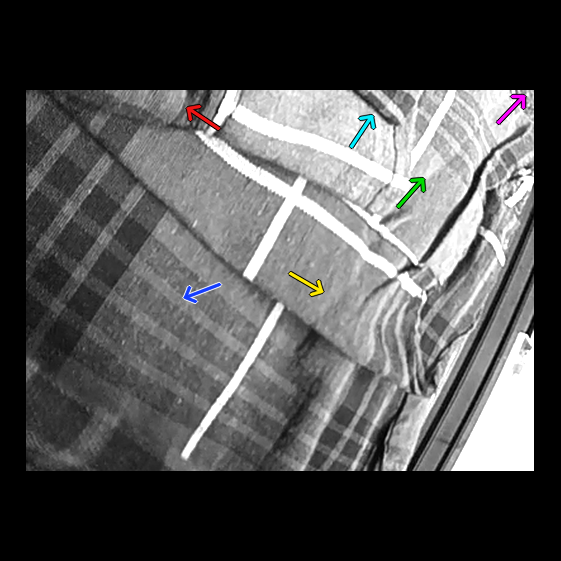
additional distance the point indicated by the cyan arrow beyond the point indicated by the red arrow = 2.3 centimetres
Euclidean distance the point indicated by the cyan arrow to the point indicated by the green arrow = 2.9 centimetres
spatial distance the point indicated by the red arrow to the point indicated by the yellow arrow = 5.9 centimetres
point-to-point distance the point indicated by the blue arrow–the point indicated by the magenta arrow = 20.8 centimetres
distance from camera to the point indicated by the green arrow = 12.8 centimetres
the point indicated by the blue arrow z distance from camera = 10.2 centimetres
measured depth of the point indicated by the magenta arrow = 19.7 centimetres
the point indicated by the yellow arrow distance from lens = 11.7 centimetres
